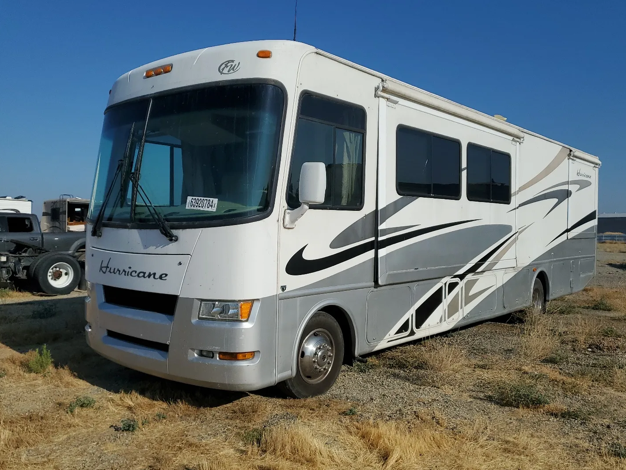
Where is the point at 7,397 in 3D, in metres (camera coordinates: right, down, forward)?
(-2.88, 1.53, 5.49)

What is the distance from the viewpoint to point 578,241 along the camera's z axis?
11.3m

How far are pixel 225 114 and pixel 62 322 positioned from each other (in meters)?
5.54

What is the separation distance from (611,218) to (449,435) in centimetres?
6729

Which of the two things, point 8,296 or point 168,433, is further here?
point 8,296

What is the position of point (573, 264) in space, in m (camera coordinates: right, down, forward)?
(5.10, 0.57, 11.10)

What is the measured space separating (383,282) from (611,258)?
26.5m

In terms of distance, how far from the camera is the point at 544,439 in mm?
4441

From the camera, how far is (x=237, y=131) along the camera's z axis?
4.85 metres

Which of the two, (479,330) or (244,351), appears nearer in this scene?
(244,351)

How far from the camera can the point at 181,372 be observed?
4.75 meters

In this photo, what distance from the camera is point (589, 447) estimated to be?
4.30 meters

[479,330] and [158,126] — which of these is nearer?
[158,126]

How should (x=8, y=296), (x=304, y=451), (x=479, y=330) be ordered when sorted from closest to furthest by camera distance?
(x=304, y=451) → (x=479, y=330) → (x=8, y=296)

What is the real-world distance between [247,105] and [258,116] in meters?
0.15

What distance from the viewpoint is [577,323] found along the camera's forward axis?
9238 mm

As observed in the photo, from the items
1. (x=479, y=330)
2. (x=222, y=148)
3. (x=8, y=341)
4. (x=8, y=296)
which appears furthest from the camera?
(x=8, y=296)

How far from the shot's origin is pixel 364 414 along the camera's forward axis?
4981 mm

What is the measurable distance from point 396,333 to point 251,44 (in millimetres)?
3358

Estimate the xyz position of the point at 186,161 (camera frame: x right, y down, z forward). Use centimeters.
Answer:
(-112, -65, 510)

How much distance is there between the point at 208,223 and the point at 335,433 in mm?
1946

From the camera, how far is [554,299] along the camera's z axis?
1180 centimetres

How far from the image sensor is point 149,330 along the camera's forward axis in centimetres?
495
